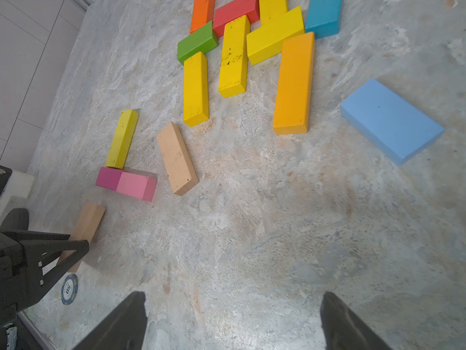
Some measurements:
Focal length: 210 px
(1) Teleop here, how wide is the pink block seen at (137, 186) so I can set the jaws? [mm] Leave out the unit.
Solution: 28
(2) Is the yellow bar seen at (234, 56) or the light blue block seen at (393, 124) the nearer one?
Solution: light blue block
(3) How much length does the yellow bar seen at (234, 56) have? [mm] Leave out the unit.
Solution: 93
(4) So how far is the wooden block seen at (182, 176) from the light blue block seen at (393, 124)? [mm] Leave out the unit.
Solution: 196
